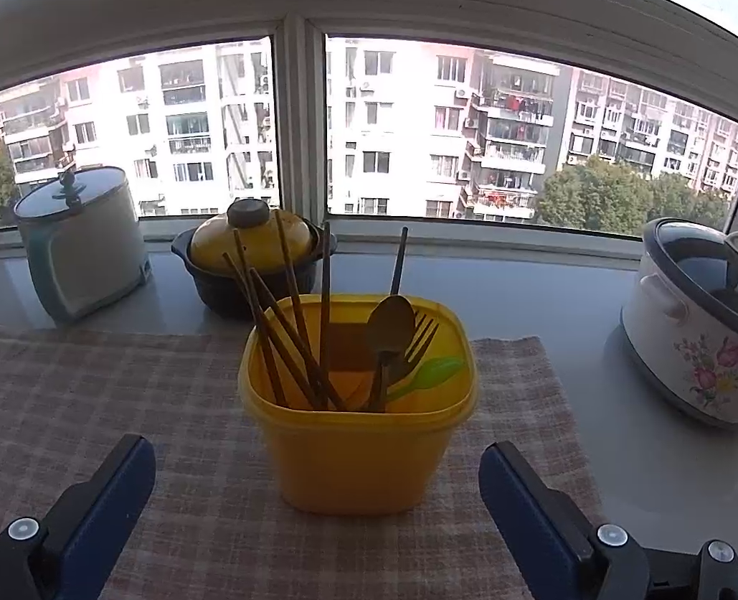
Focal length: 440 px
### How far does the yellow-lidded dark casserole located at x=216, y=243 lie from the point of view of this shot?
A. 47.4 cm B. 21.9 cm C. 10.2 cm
A.

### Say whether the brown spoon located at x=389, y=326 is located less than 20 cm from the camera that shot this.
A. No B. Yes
A.

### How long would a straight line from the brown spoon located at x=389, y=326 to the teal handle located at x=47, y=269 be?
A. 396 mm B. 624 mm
A.

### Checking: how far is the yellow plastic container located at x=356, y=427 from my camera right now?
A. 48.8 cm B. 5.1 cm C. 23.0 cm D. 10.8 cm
C.

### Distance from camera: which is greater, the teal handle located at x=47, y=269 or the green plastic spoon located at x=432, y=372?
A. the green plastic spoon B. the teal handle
B.

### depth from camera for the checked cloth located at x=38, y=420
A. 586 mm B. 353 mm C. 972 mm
B.

